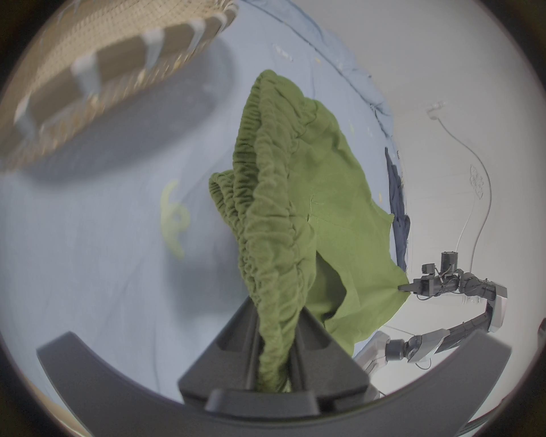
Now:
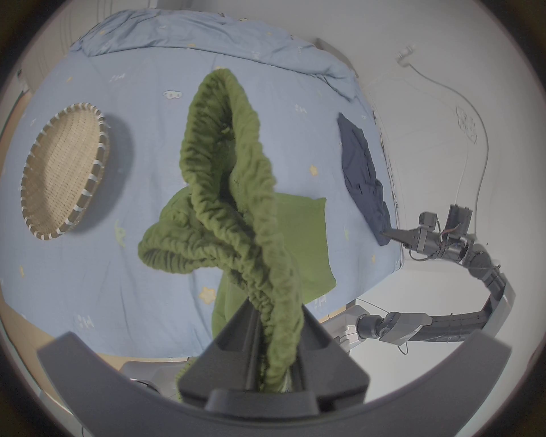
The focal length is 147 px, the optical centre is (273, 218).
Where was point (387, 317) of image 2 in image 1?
[412, 340]
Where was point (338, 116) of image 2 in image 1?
[385, 149]
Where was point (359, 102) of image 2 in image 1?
[390, 140]
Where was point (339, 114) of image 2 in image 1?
[385, 148]
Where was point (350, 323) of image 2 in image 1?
[380, 348]
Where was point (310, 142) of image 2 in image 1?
[377, 168]
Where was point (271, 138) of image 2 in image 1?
[361, 153]
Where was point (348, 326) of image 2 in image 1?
[379, 350]
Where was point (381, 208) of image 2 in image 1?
[405, 242]
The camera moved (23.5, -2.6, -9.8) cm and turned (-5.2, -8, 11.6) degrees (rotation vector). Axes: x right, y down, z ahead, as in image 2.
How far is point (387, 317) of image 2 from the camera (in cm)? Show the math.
Same point in image 1: (412, 340)
Lens distortion: too large to triangulate
Depth by eye ≈ 33.5 cm
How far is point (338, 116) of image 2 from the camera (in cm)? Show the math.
Same point in image 1: (385, 149)
Lens distortion: too large to triangulate
Depth by eye ≈ 55.7 cm
